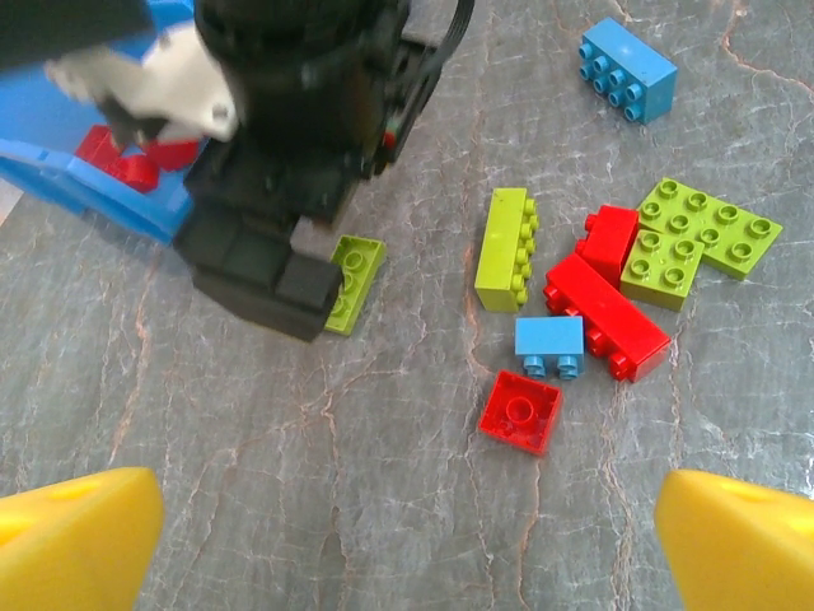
If the image were rotated by two quarter turns, would the green brick at (x=735, y=236) sit on the right or left?
(A) right (B) left
(B)

If the image were flipped horizontally, which would be further left, the red square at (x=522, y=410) or the green brick at (x=735, y=236)?
(A) the green brick (B) the red square
(A)

